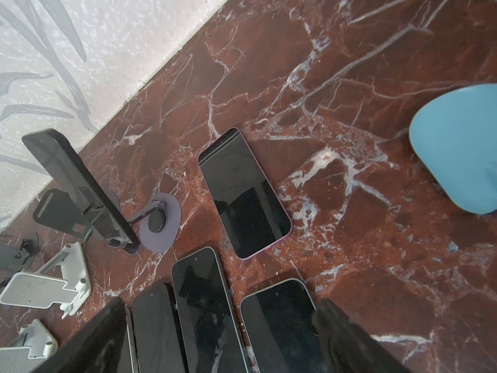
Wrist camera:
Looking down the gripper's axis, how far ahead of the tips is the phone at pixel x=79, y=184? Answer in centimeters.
12.5 cm in the pointing direction.

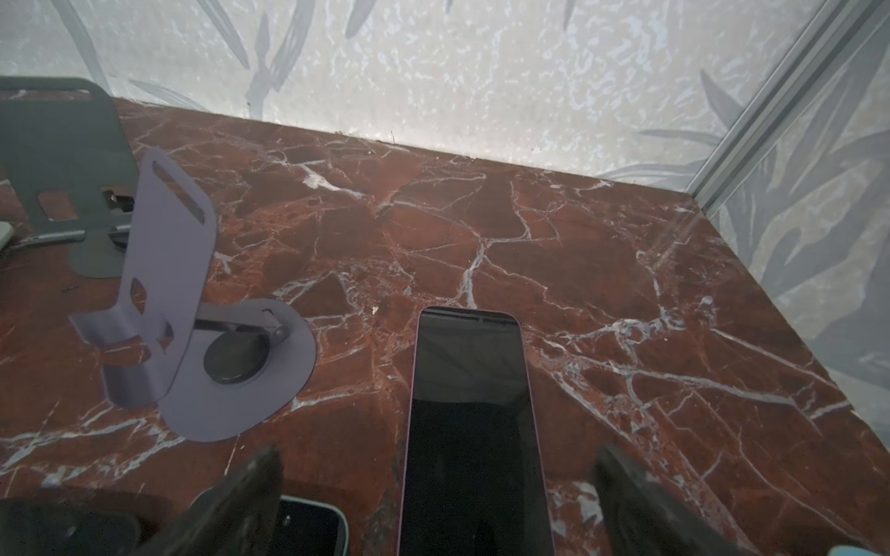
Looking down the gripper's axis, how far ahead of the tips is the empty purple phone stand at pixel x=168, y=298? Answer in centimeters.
4.5 cm in the pointing direction.

